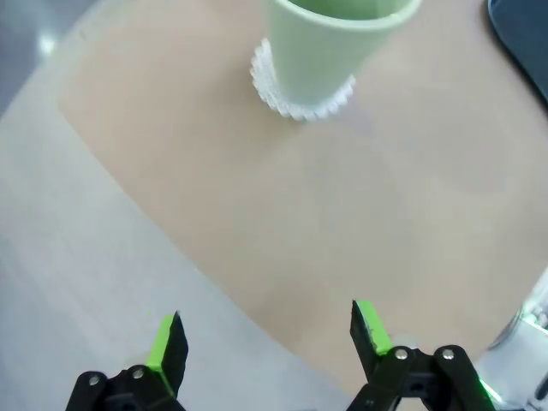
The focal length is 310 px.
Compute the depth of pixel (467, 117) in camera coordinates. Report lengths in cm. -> 28 cm
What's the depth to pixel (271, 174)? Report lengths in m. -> 0.28 m
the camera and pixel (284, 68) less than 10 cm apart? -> no
